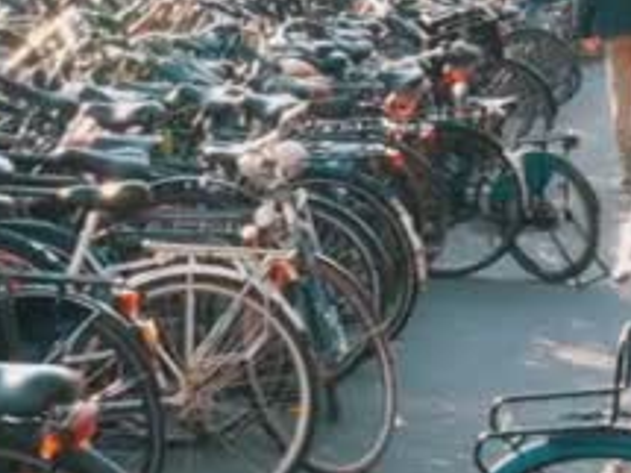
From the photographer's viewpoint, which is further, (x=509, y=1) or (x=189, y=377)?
(x=509, y=1)

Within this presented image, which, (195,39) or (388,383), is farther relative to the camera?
(195,39)

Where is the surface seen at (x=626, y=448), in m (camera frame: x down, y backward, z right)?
(0.42, -5.80, 0.62)

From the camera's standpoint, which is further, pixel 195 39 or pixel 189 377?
pixel 195 39

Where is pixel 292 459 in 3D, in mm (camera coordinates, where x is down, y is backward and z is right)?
(593, -7793, -63)

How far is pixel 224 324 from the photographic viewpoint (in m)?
7.68

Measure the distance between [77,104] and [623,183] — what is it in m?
6.64

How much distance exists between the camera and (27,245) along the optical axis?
773 cm

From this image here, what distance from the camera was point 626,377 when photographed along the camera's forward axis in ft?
20.4

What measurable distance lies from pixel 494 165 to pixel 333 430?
3.64m

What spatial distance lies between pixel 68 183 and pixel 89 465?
116 inches

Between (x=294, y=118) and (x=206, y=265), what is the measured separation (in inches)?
74.8

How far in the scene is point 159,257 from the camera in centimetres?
789

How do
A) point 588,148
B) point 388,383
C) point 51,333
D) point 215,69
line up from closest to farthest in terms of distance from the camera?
point 51,333
point 388,383
point 215,69
point 588,148

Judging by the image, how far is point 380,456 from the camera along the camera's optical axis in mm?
8483

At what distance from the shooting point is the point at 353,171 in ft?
32.9

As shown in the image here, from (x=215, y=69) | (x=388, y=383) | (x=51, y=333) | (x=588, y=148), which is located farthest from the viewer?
(x=588, y=148)

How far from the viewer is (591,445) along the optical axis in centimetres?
585

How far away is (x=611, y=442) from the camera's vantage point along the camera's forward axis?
5822 mm

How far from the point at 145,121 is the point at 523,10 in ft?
39.9

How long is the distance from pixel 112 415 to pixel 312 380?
2.47 ft

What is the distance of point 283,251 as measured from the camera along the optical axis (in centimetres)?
805

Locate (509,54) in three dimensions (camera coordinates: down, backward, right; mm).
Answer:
(-1172, -18837, 1248)
